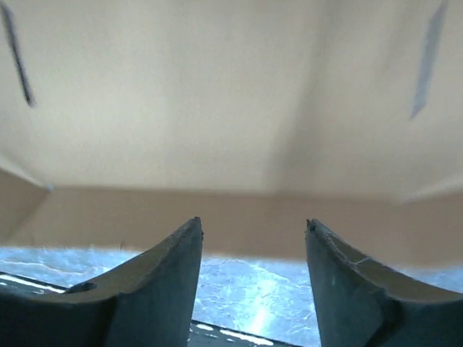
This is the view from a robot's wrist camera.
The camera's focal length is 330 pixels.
tool tip to the cardboard at x=255, y=113: 0.09 meters
